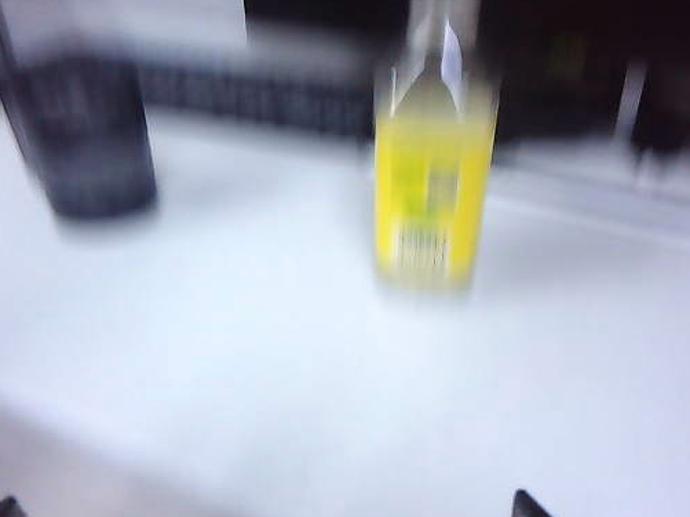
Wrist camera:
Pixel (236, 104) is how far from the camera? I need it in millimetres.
556
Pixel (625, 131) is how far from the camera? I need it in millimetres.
515
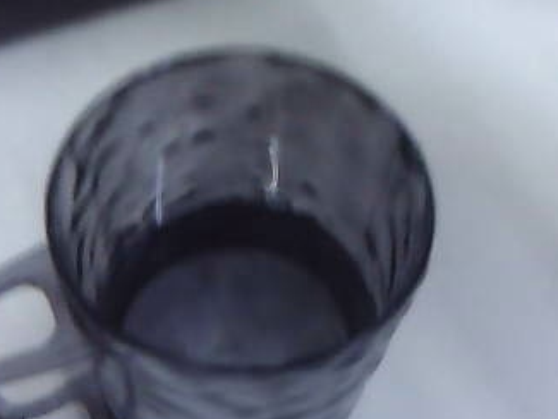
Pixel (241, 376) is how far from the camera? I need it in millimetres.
136
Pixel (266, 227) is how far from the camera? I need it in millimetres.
227
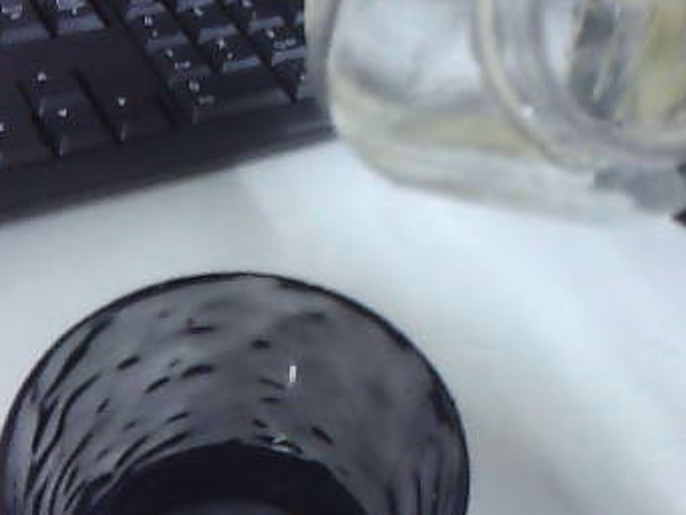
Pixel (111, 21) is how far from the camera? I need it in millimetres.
335
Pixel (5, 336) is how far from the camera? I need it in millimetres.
272
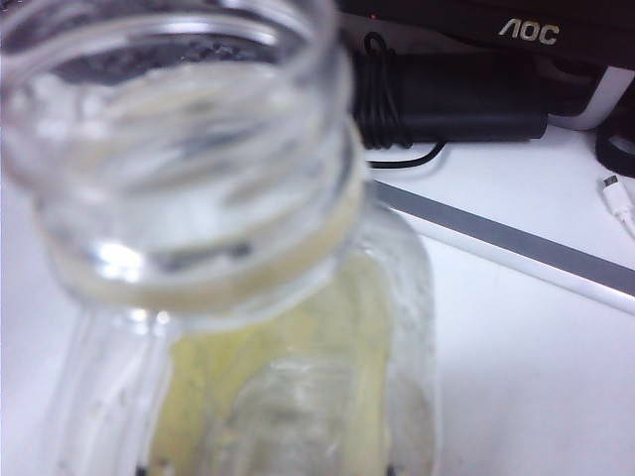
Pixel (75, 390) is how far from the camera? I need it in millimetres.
193
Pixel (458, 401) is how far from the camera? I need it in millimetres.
186
